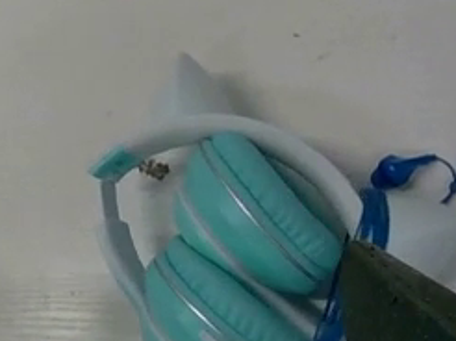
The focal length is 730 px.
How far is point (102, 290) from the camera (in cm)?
41.7
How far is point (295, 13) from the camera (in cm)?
41.3
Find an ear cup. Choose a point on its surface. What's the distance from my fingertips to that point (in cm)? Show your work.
Where the fingertips would meet: at (126, 257), depth: about 14.9 cm
Ear cup: at (253, 214), depth: about 31.5 cm
Ahead = object depth - fingertip depth = 31.5 - 14.9 = 16.6 cm
Right of the fingertips: about 4.8 cm
Down from the fingertips: about 0.3 cm
Total distance = sqrt(ahead^2 + right^2 + down^2) = sqrt(16.6^2 + 4.8^2 + 0.3^2) = 17.3 cm
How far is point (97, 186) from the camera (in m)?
0.43
